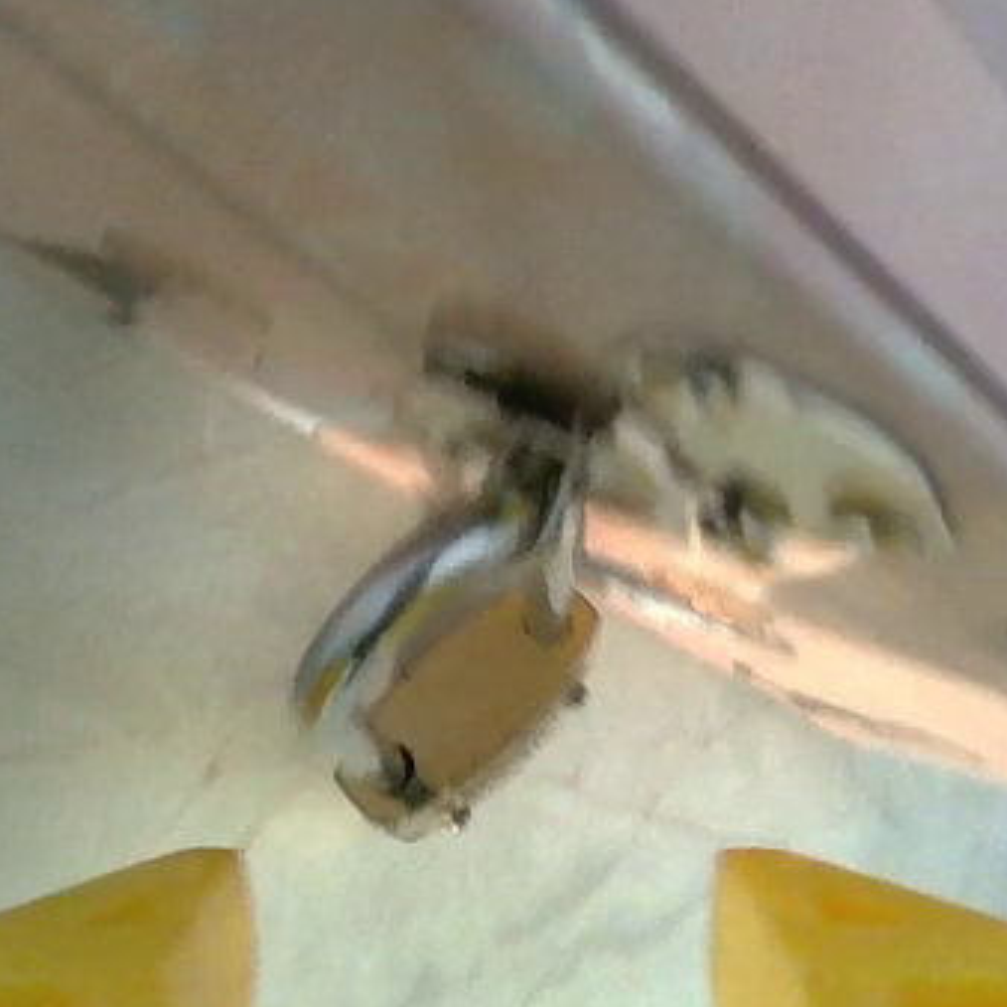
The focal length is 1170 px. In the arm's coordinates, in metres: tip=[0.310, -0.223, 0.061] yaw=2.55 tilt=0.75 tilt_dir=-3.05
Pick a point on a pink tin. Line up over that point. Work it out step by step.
Pink tin: at (966, 111)
Spot straight below the gripper: (253, 795)
Gap right in the image ≈ -0.008 m (as if seen from straight overhead; perspective puts the point's pixel right of the landing spot)
Gap up in the image ≈ 0.051 m
Image right, in the arm's axes = (cos(yaw), sin(yaw)) = (cos(2.55), sin(2.55)) = (-0.830, 0.558)
Image up, in the arm's axes = (-sin(yaw), cos(yaw)) = (-0.558, -0.830)
Move = gap right × image right + gap up × image up = -0.008 × (-0.830, 0.558) + 0.051 × (-0.558, -0.830) = (-0.022, -0.047) m
Goal = tip + move = (0.310, -0.223) + (-0.022, -0.047) = (0.288, -0.270) m
Length of the move = √((-0.022)² + (-0.047)²) = 0.052 m
Lined up already (within 0.02 m)? 0.052 ≥ 0.02, so no
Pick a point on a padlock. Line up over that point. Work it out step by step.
Padlock: at (466, 701)
Spot straight below the gripper: (253, 795)
Gap right in the image ≈ 0.010 m
Gap up in the image ≈ 0.014 m
Image right, in the arm's axes = (cos(yaw), sin(yaw)) = (cos(2.55), sin(2.55)) = (-0.830, 0.558)
Image up, in the arm's axes = (-sin(yaw), cos(yaw)) = (-0.558, -0.830)
Move = gap right × image right + gap up × image up = 0.010 × (-0.830, 0.558) + 0.014 × (-0.558, -0.830) = (-0.016, -0.006) m
Goal = tip + move = (0.310, -0.223) + (-0.016, -0.006) = (0.294, -0.229) m
Length of the move = √((-0.016)² + (-0.006)²) = 0.017 m
Lined up already (within 0.02 m)? 0.017 < 0.02, so yes
